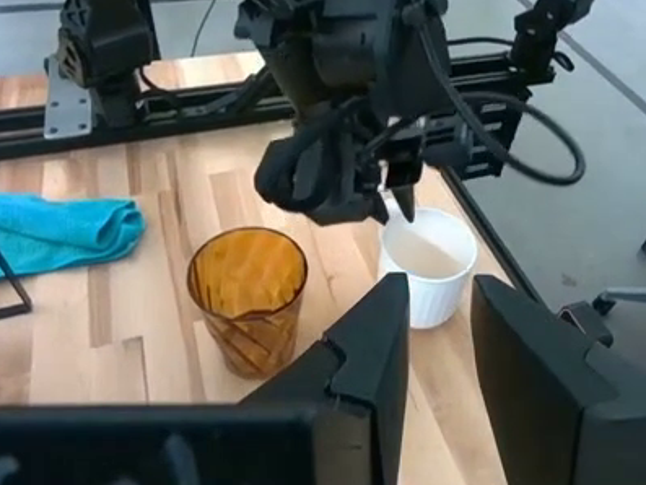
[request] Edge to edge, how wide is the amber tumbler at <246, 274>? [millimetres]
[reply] 84 mm.
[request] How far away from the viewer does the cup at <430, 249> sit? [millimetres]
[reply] 518 mm.
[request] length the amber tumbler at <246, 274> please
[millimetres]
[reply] 124 mm.
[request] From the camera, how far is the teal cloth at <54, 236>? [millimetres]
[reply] 514 mm.
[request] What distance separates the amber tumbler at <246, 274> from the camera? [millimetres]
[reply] 460 mm.
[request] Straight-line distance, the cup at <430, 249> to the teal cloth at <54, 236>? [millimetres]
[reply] 369 mm.
